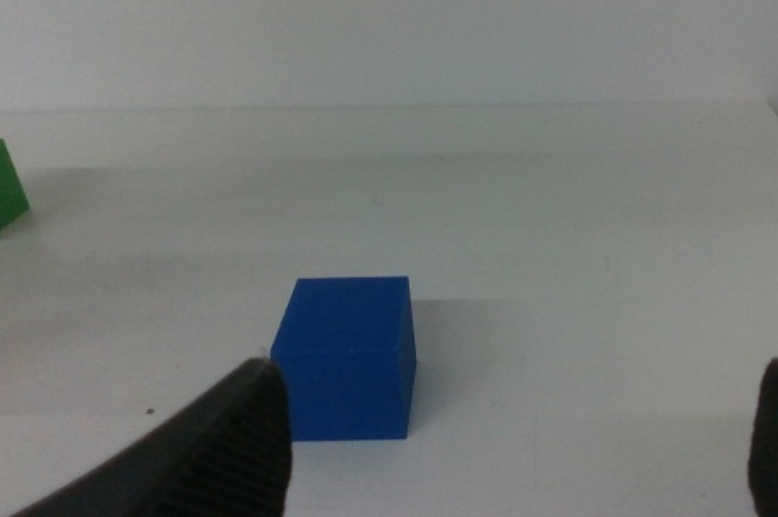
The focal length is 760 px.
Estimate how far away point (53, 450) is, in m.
0.318
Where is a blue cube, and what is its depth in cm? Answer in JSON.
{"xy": [349, 357], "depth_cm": 28.9}
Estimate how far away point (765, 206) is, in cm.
47.4
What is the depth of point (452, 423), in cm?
32.5
